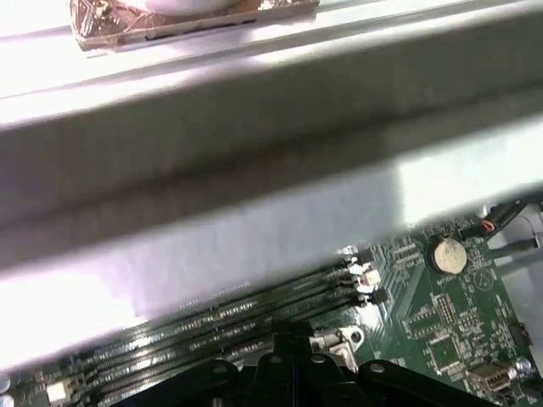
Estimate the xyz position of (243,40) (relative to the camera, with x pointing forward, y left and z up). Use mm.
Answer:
(212, 18, 107)

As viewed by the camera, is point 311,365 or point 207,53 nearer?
point 311,365

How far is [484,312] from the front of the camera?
0.193 metres

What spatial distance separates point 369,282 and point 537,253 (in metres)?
0.138

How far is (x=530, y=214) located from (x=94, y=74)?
0.979ft

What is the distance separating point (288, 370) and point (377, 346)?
97mm

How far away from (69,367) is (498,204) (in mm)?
259

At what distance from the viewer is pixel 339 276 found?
0.181 meters

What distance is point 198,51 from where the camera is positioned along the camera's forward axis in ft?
0.679

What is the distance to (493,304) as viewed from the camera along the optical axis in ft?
0.638

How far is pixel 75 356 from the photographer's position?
0.146 metres

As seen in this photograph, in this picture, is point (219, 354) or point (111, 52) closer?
point (219, 354)

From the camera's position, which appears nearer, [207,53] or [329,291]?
[329,291]

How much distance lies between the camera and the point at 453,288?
19.3cm

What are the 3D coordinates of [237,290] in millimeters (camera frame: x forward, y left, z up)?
(175, 17, -43)

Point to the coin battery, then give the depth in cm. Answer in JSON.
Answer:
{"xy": [447, 253], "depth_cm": 18.9}

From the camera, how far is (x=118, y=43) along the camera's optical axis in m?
0.205

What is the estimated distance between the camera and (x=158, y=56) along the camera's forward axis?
205mm
